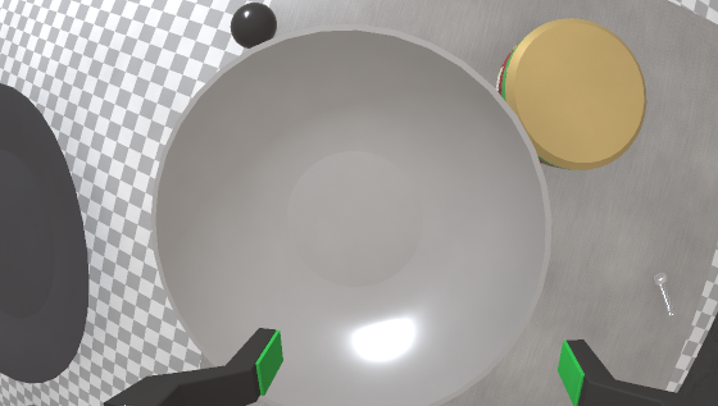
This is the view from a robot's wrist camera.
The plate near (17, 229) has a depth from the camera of 0.296 metres.
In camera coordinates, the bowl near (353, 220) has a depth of 0.264 metres.
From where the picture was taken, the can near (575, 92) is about 0.212 metres away.
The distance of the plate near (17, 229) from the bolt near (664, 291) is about 0.485 metres.
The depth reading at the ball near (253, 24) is 0.235 metres.
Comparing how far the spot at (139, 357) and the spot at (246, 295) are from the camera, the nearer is the spot at (246, 295).
